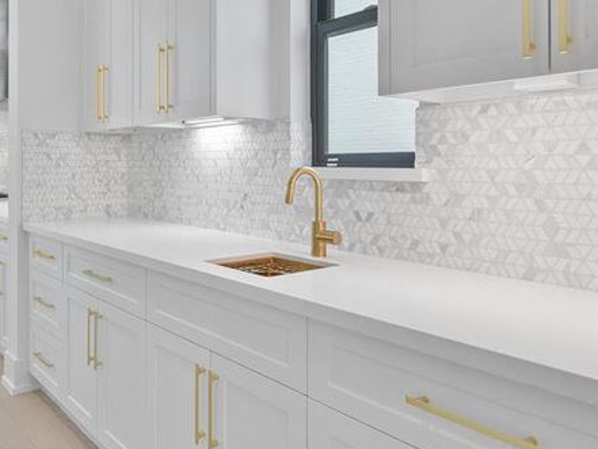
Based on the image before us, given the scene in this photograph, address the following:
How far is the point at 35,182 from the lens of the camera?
281cm

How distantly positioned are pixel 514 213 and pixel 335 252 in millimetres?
640

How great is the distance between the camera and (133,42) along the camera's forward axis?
8.18ft

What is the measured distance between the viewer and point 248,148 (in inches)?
96.3

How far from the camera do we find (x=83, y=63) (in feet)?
9.52

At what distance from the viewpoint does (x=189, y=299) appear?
1.72 metres

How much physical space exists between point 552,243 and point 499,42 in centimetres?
56

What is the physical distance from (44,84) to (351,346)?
7.71 ft

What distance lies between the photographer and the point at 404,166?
201 cm

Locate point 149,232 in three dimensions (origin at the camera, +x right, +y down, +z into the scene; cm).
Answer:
(-68, 3, 251)

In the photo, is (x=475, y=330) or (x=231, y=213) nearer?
(x=475, y=330)

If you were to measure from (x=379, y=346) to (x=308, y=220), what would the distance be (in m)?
1.04

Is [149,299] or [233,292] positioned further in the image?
[149,299]

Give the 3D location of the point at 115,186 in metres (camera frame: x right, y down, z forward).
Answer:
(-1.07, -0.22, 3.17)

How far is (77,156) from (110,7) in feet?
2.77

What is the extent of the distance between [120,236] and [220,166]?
22.6 inches

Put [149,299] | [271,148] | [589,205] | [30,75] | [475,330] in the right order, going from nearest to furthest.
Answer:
[475,330], [589,205], [149,299], [271,148], [30,75]

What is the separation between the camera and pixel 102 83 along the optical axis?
2.74 meters

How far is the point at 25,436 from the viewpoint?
245 centimetres

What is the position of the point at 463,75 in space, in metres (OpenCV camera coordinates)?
(0.37, -0.36, 1.39)

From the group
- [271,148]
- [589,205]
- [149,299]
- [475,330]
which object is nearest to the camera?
[475,330]

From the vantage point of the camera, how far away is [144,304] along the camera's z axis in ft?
6.28

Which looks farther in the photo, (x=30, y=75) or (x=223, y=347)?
(x=30, y=75)
